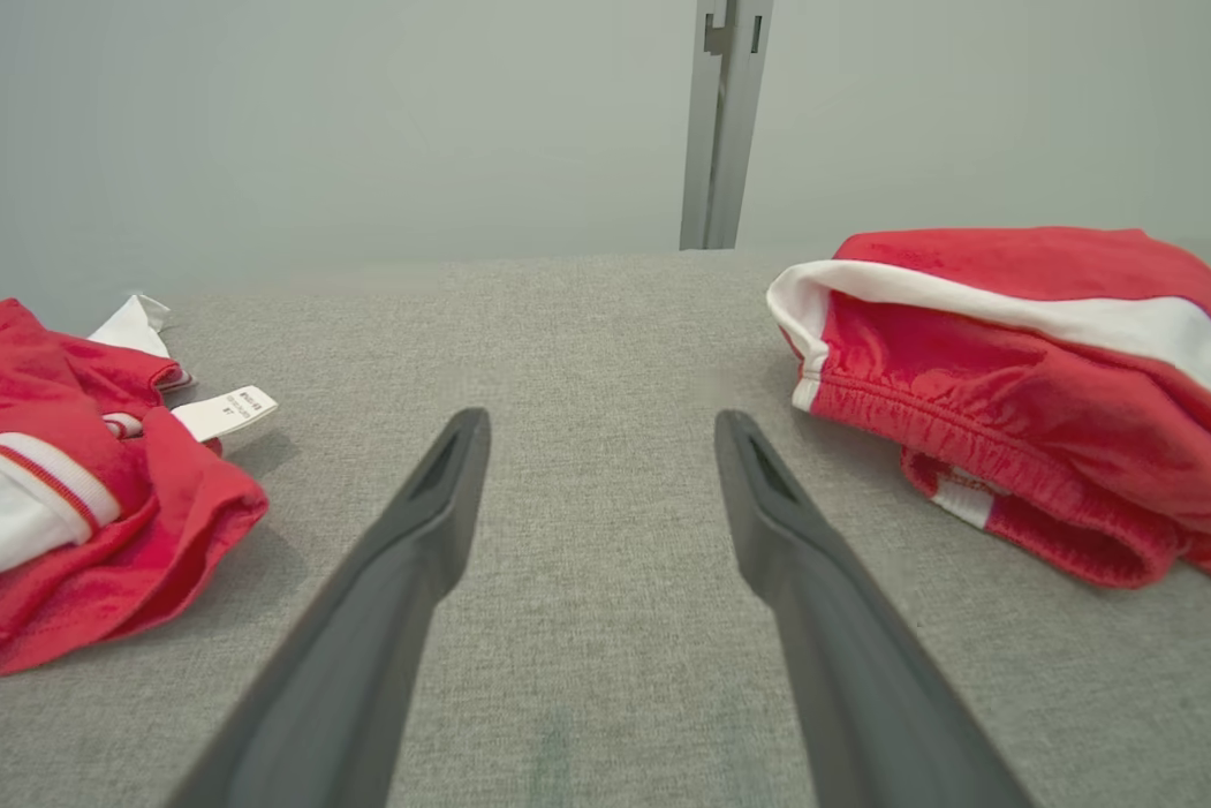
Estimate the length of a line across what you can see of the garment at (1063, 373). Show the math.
Real size: about 12.1 cm
Opposite edges: (1026, 549), (1094, 230)
Apparent size = sqrt((1094 - 1026)^2 + (549 - 230)^2) = 326 px
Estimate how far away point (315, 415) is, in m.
0.262
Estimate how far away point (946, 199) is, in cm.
72.1
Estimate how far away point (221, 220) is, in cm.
64.9
